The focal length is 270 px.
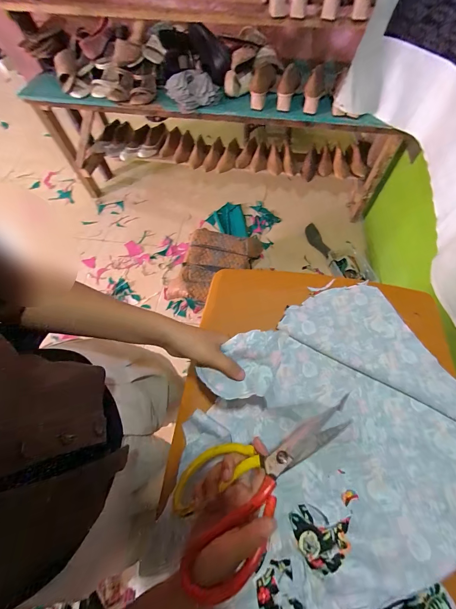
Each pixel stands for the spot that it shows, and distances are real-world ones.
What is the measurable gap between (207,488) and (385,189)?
1.30m

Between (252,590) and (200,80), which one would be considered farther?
(200,80)

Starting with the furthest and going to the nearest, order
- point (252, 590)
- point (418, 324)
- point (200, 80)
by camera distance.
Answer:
point (200, 80) > point (418, 324) > point (252, 590)

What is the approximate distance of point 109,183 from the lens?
160.7cm

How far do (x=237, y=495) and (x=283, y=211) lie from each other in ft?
4.80

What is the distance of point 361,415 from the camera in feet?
1.44

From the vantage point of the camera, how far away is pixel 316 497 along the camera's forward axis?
423 millimetres

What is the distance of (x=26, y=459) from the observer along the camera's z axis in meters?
0.24

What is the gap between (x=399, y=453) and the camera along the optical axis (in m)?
0.45

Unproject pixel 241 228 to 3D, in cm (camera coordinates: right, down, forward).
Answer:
(8.8, -45.1, 146.8)

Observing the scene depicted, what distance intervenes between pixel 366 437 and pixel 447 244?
52.0 cm

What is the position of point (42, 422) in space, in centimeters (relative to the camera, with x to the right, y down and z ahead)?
(-14.9, 9.1, 26.0)

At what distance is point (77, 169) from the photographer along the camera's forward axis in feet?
4.54

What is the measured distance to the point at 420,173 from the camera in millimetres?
906

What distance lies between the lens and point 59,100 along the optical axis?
0.98 metres

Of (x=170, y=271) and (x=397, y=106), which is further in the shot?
(x=170, y=271)

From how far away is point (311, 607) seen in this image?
0.40 metres

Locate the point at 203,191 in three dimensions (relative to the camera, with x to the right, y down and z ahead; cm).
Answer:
(-13.7, -71.0, 156.6)

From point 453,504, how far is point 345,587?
19.2 centimetres

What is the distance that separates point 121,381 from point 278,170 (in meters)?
1.25

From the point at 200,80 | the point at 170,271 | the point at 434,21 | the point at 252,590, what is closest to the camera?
the point at 252,590

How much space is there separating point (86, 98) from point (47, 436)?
4.081 feet

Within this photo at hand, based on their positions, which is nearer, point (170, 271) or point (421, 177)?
point (421, 177)
